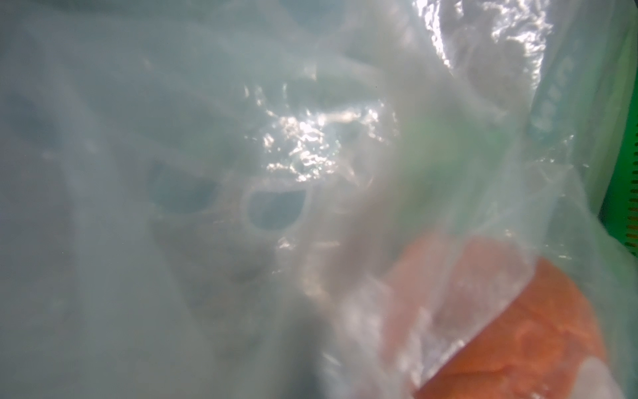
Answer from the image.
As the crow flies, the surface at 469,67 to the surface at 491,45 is two centimetres.
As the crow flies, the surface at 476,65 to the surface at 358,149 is nine centimetres.
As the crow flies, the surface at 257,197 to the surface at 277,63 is three centimetres.
